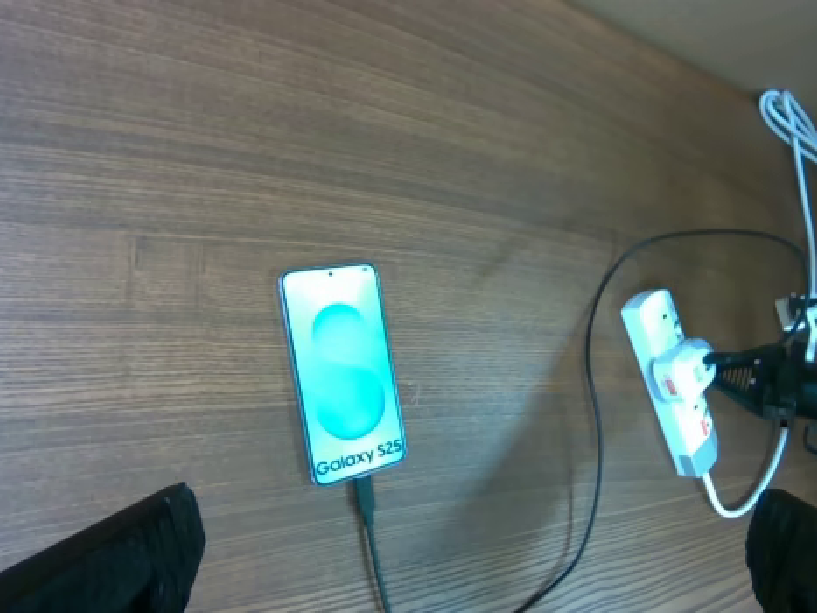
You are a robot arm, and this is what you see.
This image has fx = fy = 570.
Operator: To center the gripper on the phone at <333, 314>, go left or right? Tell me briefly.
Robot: left
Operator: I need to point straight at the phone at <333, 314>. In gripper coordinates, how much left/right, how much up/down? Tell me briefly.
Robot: Shift 4.0 inches to the left and 3.8 inches down.
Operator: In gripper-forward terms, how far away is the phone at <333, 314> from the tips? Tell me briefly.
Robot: 10.8 inches.
